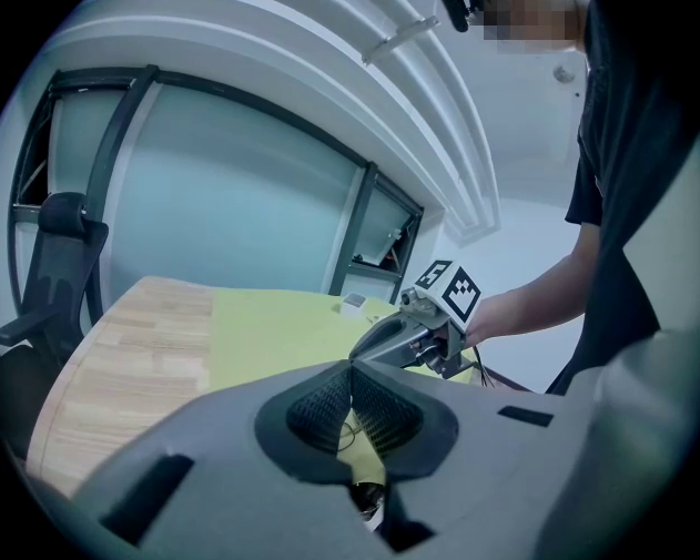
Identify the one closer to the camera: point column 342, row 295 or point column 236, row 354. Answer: Point column 236, row 354
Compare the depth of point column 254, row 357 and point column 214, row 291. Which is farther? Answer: Point column 214, row 291
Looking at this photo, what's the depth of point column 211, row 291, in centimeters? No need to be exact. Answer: About 54 centimeters
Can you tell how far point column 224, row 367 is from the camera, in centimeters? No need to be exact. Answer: About 27 centimeters
